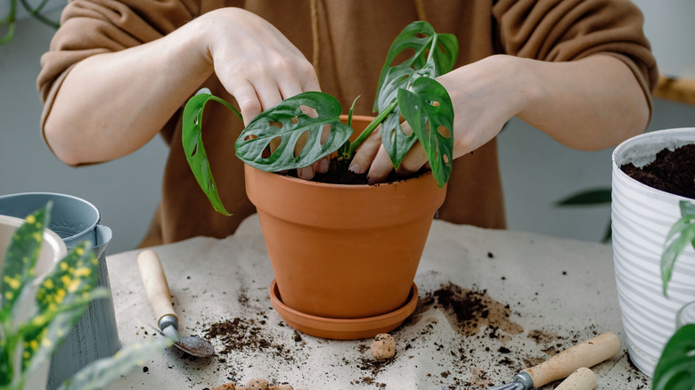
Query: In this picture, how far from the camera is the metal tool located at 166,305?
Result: 79.0 centimeters
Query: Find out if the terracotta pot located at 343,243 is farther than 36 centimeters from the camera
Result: yes
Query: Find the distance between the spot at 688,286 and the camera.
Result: 67.0 centimeters
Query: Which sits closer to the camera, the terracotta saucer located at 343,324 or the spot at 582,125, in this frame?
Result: the terracotta saucer located at 343,324
